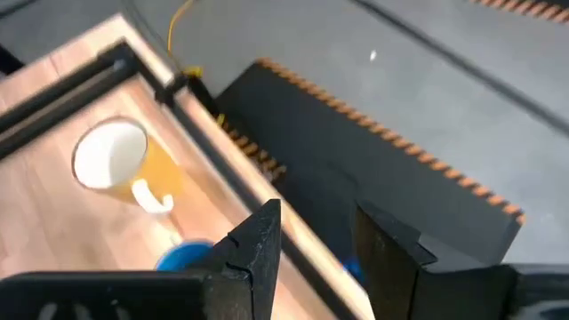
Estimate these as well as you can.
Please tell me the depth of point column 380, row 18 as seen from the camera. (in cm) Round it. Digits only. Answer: 177
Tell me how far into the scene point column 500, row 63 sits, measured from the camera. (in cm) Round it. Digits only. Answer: 155
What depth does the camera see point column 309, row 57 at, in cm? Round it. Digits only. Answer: 168
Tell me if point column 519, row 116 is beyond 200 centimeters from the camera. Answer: No.
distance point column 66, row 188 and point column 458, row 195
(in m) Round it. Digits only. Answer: 1.30
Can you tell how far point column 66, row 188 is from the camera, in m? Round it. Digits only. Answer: 0.45
